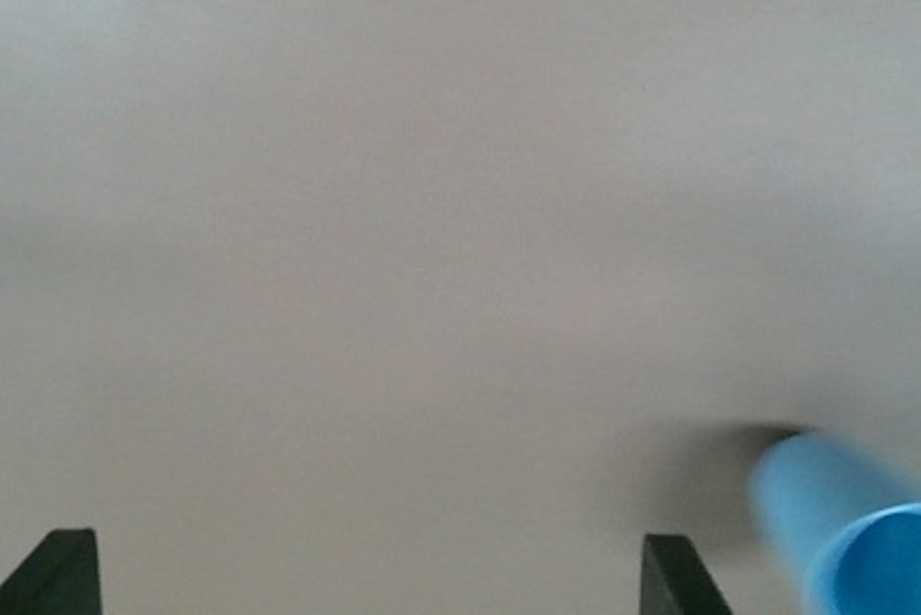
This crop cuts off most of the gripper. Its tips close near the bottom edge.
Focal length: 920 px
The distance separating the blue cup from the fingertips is 0.35 meters.
